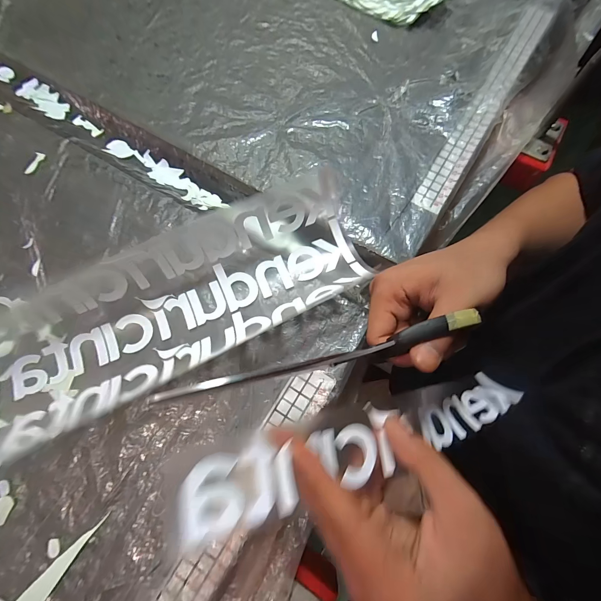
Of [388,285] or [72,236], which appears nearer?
[388,285]

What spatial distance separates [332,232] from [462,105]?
0.19 m

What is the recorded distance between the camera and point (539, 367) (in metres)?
0.24

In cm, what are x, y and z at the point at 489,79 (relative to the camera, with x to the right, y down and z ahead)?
(20.3, -23.6, 32.1)

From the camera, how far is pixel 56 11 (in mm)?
381

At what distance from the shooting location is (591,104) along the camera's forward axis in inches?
45.57

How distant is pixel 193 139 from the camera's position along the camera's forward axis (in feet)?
1.02

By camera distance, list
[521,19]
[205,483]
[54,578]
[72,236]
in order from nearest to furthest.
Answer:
[205,483], [54,578], [72,236], [521,19]

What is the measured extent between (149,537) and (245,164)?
0.31 meters

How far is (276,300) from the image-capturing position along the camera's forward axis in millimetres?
251

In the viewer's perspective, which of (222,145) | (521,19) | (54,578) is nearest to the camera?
(54,578)

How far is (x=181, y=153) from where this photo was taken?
0.31 meters

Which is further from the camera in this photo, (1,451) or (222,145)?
(222,145)

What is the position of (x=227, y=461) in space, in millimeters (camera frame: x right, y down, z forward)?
(-36, 81, 150)

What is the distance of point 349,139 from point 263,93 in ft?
0.36

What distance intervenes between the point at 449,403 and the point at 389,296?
0.12m

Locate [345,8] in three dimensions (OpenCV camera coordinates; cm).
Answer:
(5.4, -35.1, 36.8)

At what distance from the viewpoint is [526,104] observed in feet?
1.06

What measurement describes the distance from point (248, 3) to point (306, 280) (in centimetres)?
37.8

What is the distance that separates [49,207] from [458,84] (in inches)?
16.57

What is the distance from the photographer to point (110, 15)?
384mm

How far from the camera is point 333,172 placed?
0.29 metres

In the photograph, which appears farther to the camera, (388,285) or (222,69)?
(222,69)
